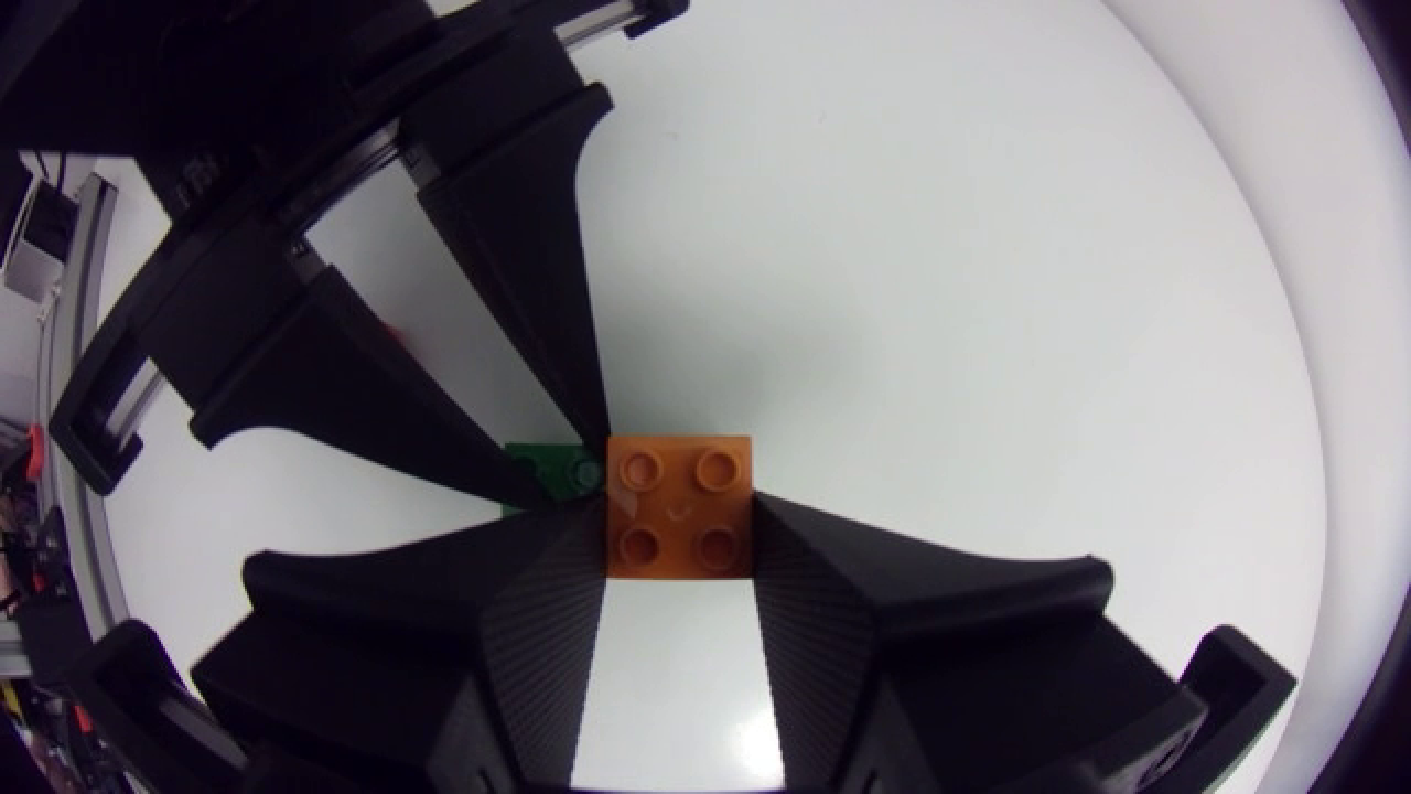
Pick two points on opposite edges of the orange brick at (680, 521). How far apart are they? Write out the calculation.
Physical size ≈ 3.1 cm
Edges: (680, 437), (680, 578)
Size in the image = 578 - 437 = 141 px
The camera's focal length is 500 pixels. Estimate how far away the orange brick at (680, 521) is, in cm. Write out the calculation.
Depth = focal length * physical size / size in the image = 500 * 3.1 / 141 = 11.0 cm
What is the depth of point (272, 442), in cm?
14.5
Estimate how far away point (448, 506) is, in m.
0.144
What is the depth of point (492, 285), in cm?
9.8
